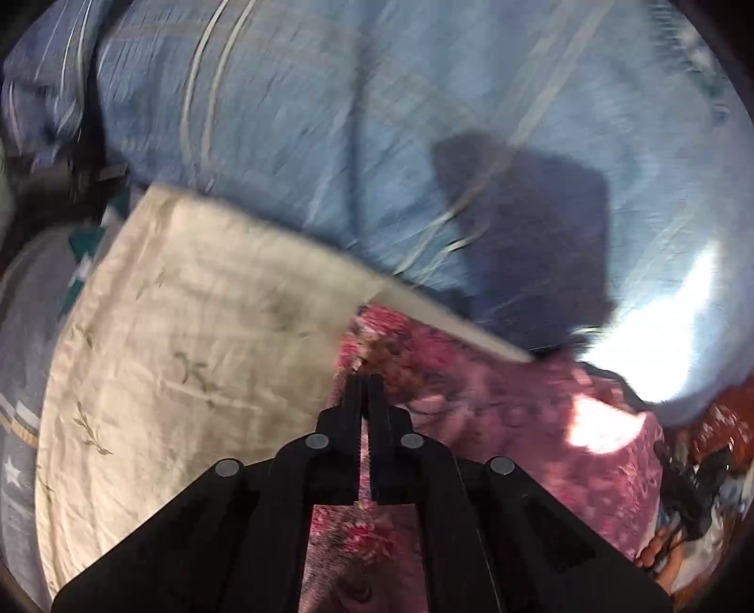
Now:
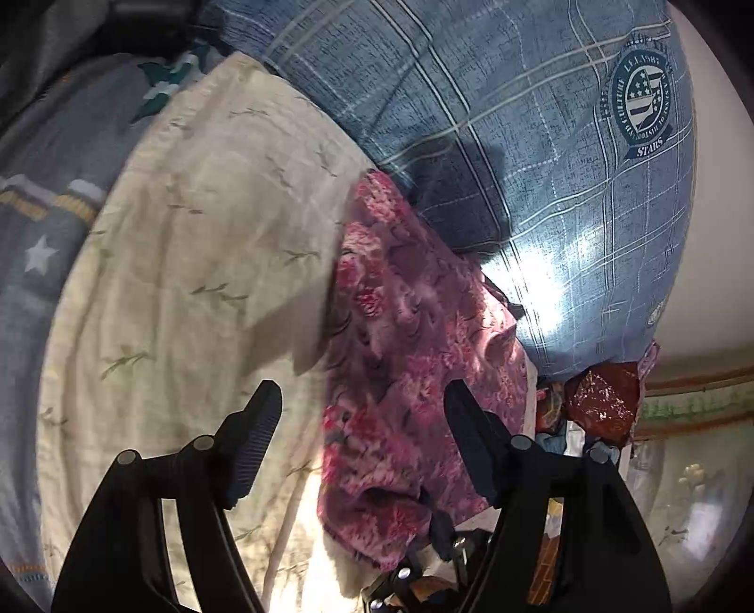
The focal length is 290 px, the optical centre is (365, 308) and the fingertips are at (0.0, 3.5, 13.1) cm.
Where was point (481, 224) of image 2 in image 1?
[571, 311]
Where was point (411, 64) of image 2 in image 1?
[350, 107]
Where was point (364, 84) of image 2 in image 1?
[312, 164]
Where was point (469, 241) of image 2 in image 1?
[557, 337]
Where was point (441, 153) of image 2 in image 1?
[478, 234]
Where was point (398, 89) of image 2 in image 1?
[357, 154]
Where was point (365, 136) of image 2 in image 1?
[357, 240]
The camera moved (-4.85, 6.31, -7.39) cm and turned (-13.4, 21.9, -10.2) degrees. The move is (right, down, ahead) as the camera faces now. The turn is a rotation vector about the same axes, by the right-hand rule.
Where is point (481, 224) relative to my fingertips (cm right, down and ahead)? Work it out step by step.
Match in image 1: (571, 311)
Lens distortion: too large to triangulate
Depth ≈ 27.0 cm
Right of the camera ≈ 11.8 cm
Down from the camera ≈ -8.6 cm
From the fingertips = (right, down, depth) - fingertips = (11.8, -8.6, 27.0) - (0.0, 3.5, 13.1) = (11.8, -12.1, 13.9) cm
If I closed now, would that point be between the fingertips? no
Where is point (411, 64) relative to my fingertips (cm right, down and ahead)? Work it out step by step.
Match in image 1: (350, 107)
Lens distortion: too large to triangulate
Depth ≈ 14.5 cm
Right of the camera ≈ 3.2 cm
Down from the camera ≈ -16.8 cm
From the fingertips = (right, down, depth) - fingertips = (3.2, -16.8, 14.5) - (0.0, 3.5, 13.1) = (3.2, -20.3, 1.4) cm
If I closed now, would that point be between the fingertips? no
